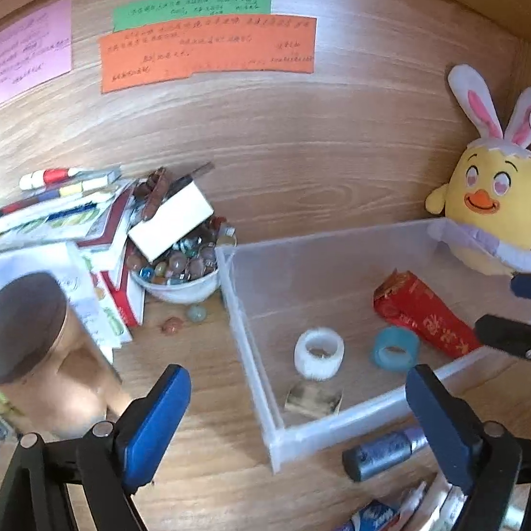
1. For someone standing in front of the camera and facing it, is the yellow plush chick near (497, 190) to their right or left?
left
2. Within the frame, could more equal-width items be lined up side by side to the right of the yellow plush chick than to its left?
no
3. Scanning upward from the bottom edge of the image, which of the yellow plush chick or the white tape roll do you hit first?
the white tape roll
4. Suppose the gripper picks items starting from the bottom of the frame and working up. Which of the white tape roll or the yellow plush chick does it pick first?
the white tape roll
